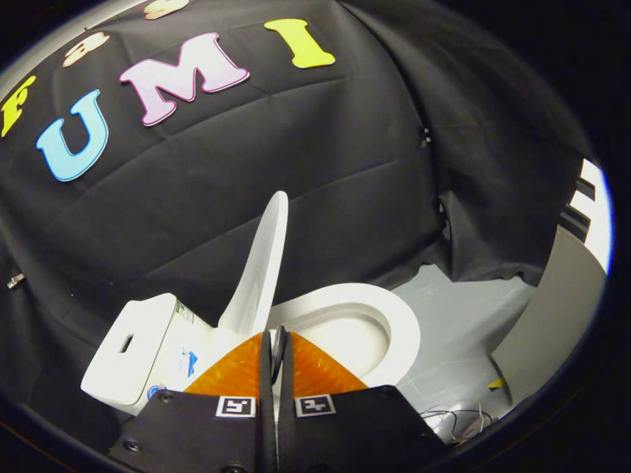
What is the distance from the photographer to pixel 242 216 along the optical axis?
0.687m

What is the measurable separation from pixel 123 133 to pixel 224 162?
35.4cm

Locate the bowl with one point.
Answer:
[349,338]

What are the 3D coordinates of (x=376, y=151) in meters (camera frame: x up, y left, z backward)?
(0.339, -0.224, -0.756)

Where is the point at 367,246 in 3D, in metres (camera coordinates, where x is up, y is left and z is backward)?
(-0.045, -0.204, -0.902)

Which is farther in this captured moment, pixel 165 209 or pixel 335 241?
pixel 335 241

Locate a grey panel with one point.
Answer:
[548,331]

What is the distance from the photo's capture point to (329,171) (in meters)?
0.728

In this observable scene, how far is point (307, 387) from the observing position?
0.260 feet

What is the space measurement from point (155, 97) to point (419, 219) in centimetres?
111.2

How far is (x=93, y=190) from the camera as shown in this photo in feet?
1.533

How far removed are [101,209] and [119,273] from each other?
269mm

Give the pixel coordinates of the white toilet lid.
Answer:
(263, 261)

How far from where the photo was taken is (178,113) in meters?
0.500

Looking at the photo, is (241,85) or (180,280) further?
(180,280)

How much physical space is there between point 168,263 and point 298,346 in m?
0.710

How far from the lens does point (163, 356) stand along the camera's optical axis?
1.011 ft

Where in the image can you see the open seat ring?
(401, 331)

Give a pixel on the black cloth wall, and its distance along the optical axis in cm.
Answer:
(241, 161), 62.5 cm

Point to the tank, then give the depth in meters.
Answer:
(134, 352), 0.285 meters

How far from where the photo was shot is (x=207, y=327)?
508mm

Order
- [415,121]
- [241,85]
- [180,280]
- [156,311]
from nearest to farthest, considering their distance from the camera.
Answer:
[156,311], [241,85], [180,280], [415,121]

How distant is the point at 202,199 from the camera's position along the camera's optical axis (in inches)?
24.62
